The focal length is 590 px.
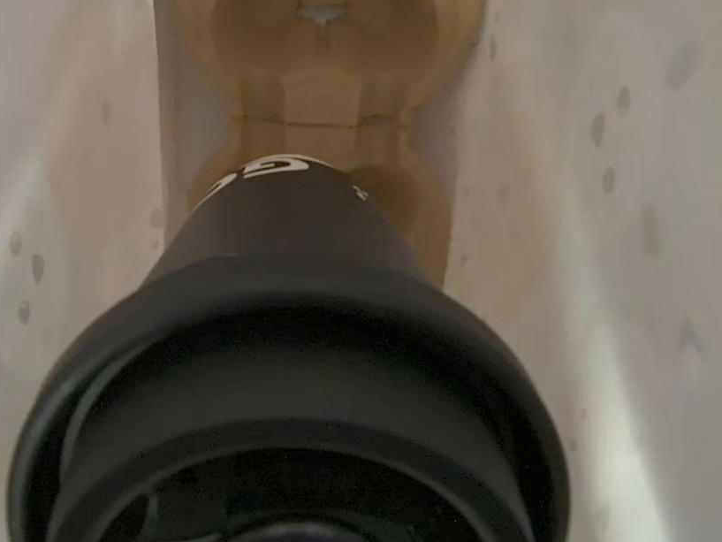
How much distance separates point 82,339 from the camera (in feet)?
0.253

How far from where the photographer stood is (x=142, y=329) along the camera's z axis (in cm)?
7.4

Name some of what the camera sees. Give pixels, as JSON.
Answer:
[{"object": "black cup", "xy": [292, 281]}]

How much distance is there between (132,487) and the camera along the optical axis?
0.222ft

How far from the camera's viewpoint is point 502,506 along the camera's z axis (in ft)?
0.248

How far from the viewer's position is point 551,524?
0.308 ft
